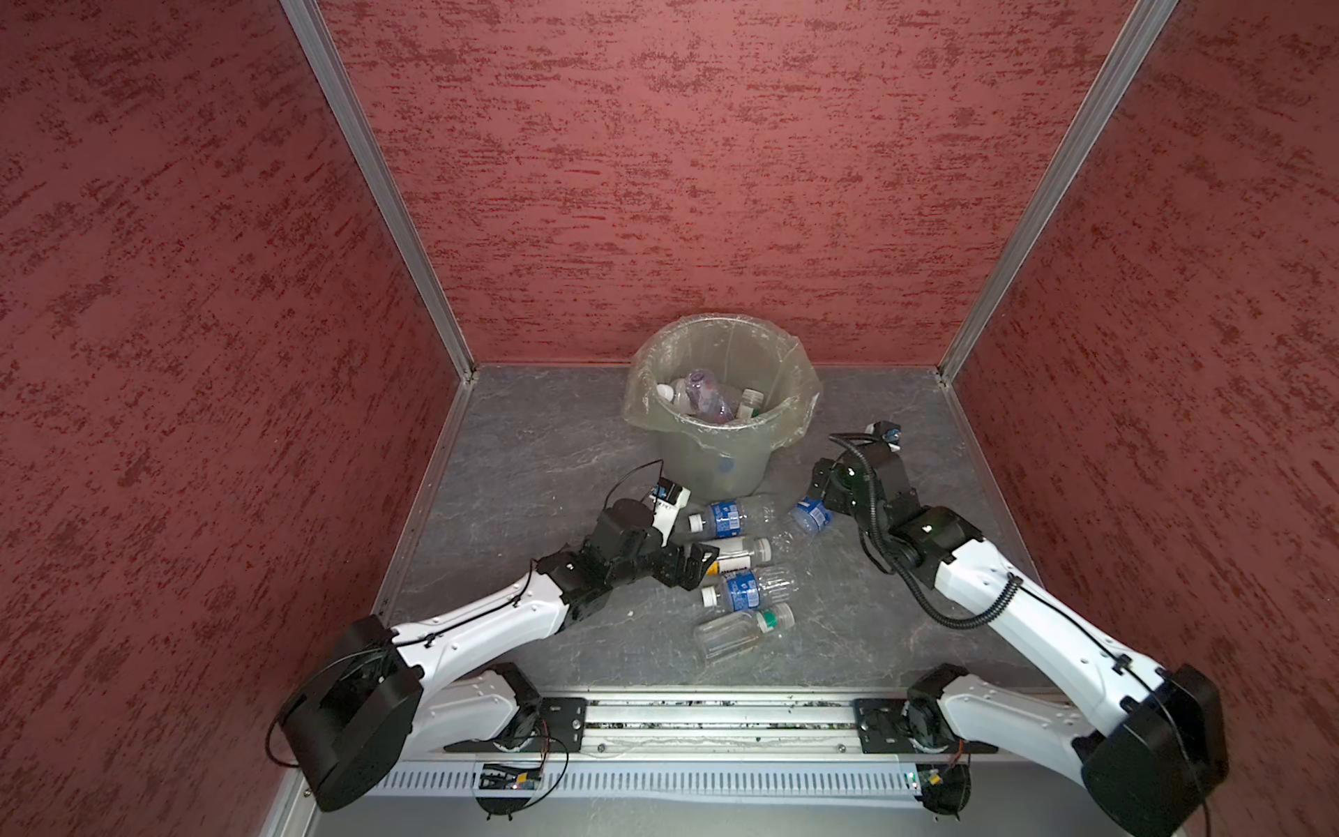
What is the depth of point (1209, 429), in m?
0.65
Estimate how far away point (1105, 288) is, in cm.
81.5
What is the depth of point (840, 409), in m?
1.17
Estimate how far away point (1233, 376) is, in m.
0.62
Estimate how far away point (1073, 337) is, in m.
0.88
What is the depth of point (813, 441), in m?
1.11
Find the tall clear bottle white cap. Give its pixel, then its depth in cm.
(704, 396), 91.3 cm
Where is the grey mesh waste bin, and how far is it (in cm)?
(726, 391), 100.0 cm
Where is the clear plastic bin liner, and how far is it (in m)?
(720, 376), 1.016 m
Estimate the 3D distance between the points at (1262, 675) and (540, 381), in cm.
125.9
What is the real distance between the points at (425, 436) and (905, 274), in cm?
109.1
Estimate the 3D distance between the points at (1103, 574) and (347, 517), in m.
1.25
